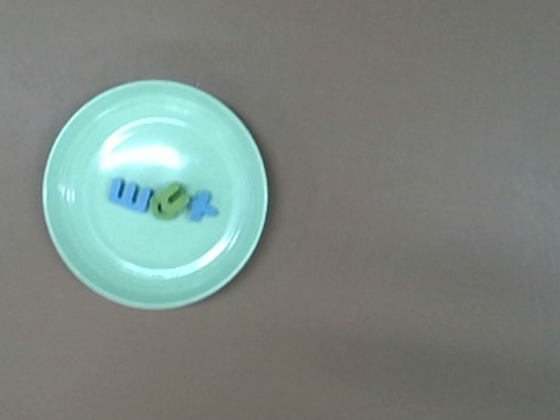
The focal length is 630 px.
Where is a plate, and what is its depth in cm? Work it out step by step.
Position in the image: (157, 178)
Edges: (155, 82), (155, 308)
Apparent size = 308 - 82 = 226 px
Real size ≈ 19.9 cm
Depth = focal length × real size / apparent size = 630 × 19.9 / 226 = 55.5 cm
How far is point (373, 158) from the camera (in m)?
0.560
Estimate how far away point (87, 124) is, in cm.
56.2
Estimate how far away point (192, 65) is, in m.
0.566
